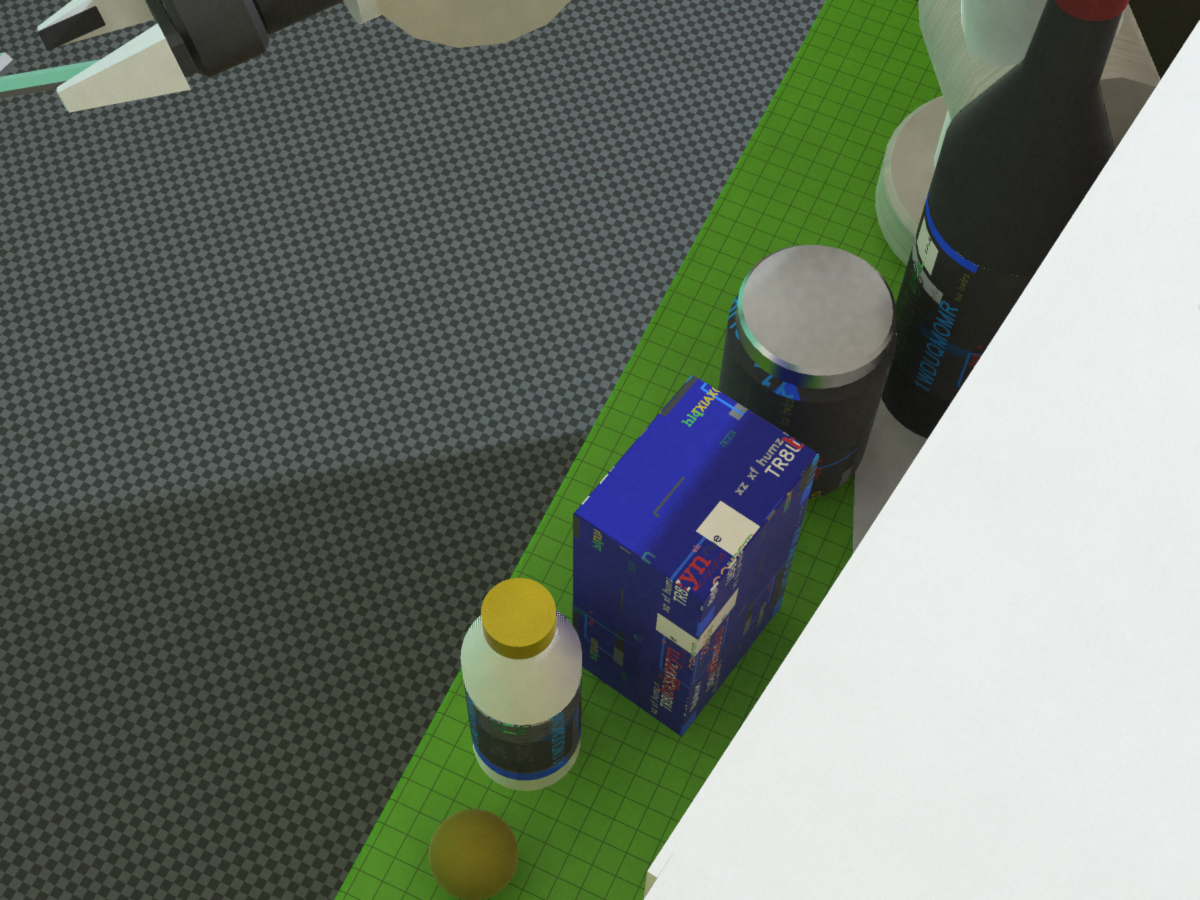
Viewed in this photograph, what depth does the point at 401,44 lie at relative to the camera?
1951 mm

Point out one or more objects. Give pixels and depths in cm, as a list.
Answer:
- box (687, 551): 68.1 cm
- jar (813, 352): 76.6 cm

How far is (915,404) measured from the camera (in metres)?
0.867

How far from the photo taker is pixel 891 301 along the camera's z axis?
781mm

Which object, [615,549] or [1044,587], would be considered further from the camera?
[615,549]

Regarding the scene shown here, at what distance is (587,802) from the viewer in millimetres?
789

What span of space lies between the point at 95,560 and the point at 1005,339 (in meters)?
1.232

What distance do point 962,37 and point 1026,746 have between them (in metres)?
0.452

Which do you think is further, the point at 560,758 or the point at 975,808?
the point at 560,758

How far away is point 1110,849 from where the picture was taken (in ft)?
1.568

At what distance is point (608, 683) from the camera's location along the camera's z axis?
2.673 feet

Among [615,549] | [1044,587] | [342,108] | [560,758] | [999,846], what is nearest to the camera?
[999,846]

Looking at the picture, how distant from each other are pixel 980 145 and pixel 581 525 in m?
0.234

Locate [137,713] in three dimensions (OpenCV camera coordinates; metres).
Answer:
(-0.421, 0.240, 1.545)

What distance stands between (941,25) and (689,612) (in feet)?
1.158

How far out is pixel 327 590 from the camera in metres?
1.609

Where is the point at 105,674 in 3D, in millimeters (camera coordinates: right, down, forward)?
(-455, 207, 1563)

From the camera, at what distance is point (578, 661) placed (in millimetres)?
712
